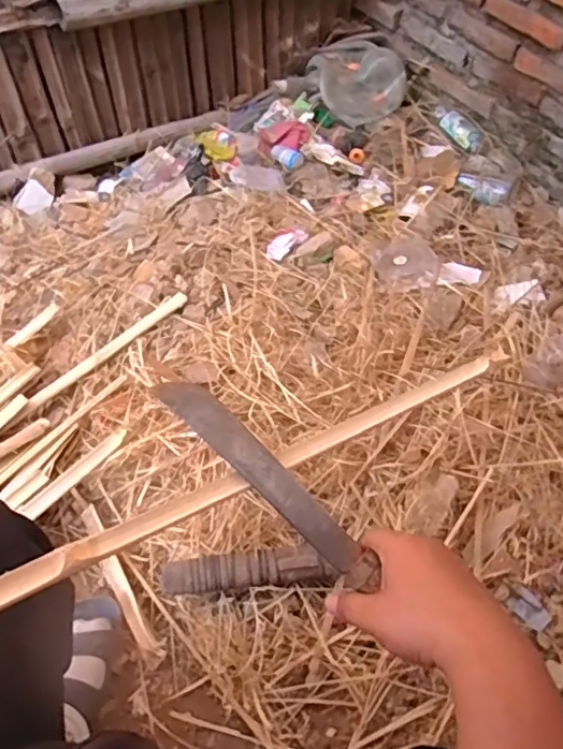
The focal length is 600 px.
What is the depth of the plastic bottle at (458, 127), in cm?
141.6
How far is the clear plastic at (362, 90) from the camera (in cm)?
149.6
